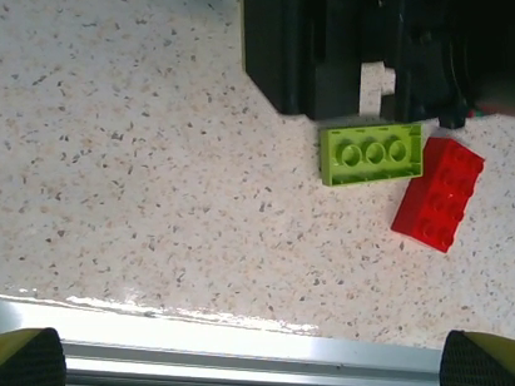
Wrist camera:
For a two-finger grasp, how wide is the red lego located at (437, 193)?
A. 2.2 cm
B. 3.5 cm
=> B. 3.5 cm
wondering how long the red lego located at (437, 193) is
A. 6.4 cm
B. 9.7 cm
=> A. 6.4 cm
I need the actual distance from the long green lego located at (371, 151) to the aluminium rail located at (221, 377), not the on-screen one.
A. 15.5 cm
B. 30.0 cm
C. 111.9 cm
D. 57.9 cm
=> A. 15.5 cm
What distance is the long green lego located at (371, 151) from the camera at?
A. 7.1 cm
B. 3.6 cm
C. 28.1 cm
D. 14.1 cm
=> C. 28.1 cm
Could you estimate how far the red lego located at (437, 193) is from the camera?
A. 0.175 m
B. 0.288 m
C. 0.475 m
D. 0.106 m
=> B. 0.288 m
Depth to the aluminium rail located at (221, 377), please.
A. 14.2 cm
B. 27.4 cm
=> B. 27.4 cm
